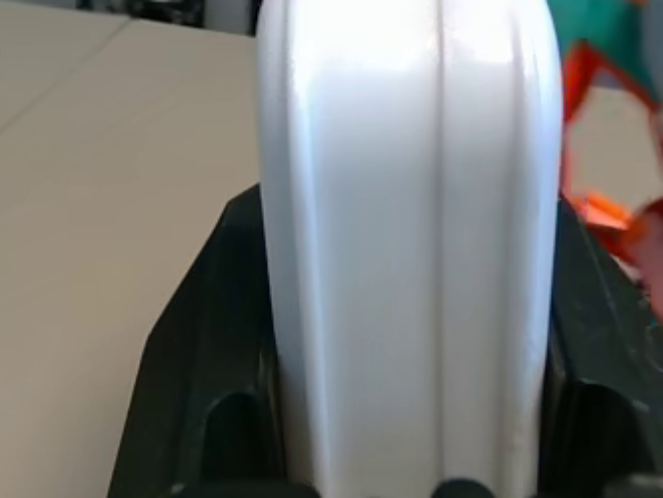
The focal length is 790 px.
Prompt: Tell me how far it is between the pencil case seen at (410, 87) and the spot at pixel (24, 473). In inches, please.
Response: 14.6in

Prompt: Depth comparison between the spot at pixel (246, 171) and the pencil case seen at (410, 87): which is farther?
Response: the spot at pixel (246, 171)

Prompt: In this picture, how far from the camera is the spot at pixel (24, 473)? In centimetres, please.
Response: 38.9cm

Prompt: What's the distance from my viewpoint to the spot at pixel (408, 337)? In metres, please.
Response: 0.086m

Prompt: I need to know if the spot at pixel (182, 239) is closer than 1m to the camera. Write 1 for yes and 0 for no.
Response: 1

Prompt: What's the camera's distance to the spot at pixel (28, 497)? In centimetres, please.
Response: 37.9cm

